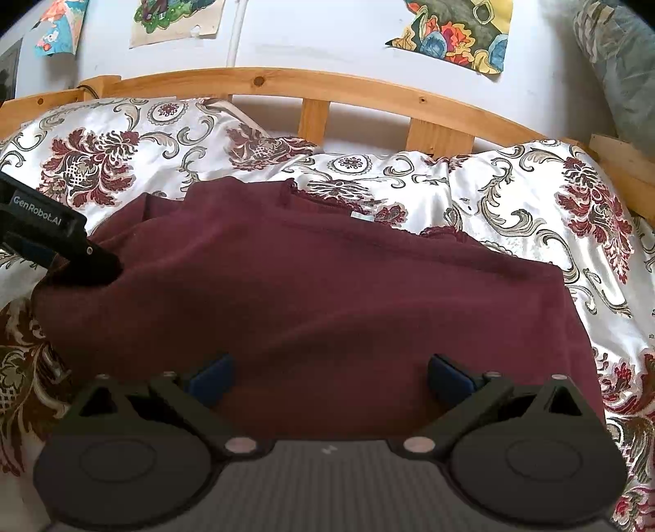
The spot at (419,38) and the spot at (539,361): which one is nearer to the camera?
the spot at (539,361)
By how much does the camera's distance to the spot at (482,63) exceed its distance to the spot at (491,243)? (in millimetres)
141 mm
Is the spot at (581,307) nearer the camera than the spot at (303,522), or is it the reverse?
the spot at (303,522)
What is the distance between the spot at (303,522) and the spot at (491,243), measured point to point? (in millimetres)
310 mm
I'd like the distance from the camera to the spot at (170,181). (in millimetres)
345 mm
How far apart are the spot at (419,38) and the spot at (482,63) in real space, point to point? (in millimetres)
134 mm
